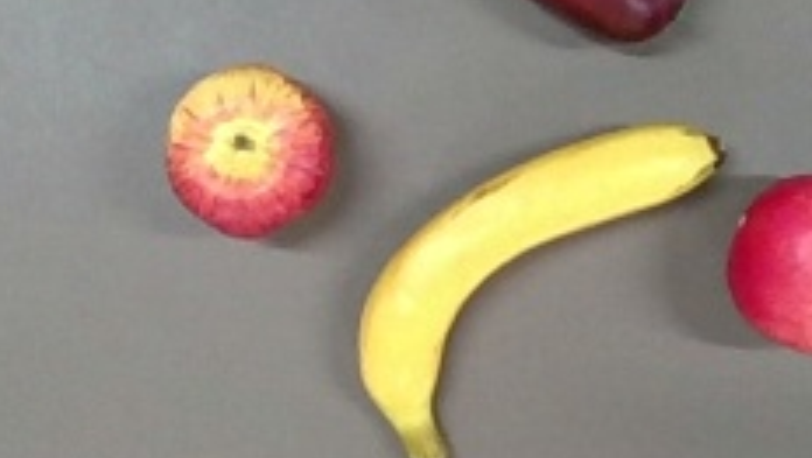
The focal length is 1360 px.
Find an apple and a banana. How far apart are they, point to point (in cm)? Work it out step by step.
Apple: pixel (250, 131), depth ≈ 55.4 cm
Banana: pixel (621, 173), depth ≈ 57.0 cm
Offset in the image plane ≈ 15.6 cm
Depth offset = 57.0 − 55.4 = 1.6 cm
Straight-line distance = √(offset in the image plane² + depth offset²) = √(15.6² + 1.6²) = 15.7 cm
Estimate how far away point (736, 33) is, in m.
0.59
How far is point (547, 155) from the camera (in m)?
0.58
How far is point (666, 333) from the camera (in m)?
0.61
